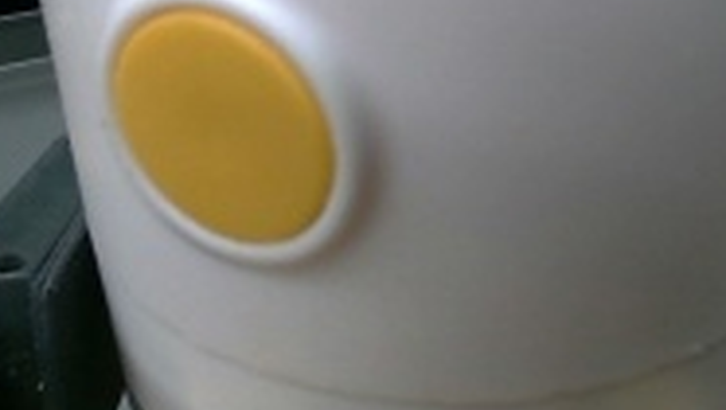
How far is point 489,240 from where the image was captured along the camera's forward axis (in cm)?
5.1

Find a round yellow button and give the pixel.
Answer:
(220, 126)

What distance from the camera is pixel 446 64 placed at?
0.04 meters

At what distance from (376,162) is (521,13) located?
11 millimetres

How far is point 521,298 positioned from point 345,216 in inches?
0.48

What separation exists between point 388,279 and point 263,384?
0.57 inches

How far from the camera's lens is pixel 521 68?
0.04m

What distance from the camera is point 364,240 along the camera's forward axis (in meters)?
0.05

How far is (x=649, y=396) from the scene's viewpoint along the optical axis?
0.203ft

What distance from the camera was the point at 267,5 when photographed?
4.4 cm

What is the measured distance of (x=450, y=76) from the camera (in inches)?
1.75

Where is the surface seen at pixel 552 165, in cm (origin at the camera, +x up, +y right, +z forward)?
(0.2, 1.1, 4.8)

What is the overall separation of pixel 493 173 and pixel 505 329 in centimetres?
1.2

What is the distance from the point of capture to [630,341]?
5.8 centimetres

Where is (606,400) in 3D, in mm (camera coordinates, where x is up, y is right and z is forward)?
(-13, 17, 60)
